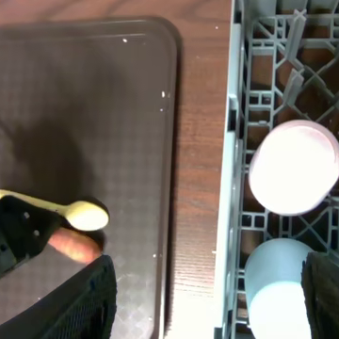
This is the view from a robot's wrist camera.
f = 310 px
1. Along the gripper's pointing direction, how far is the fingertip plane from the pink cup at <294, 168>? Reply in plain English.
The remaining forward travel before the fingers are even with the pink cup at <294, 168> is 4.7 in.
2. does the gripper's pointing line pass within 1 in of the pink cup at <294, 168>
No.
